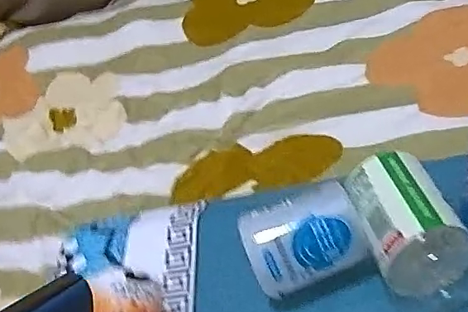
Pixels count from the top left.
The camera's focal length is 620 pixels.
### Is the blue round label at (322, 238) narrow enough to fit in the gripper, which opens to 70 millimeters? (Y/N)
Y

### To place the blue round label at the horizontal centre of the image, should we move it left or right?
left

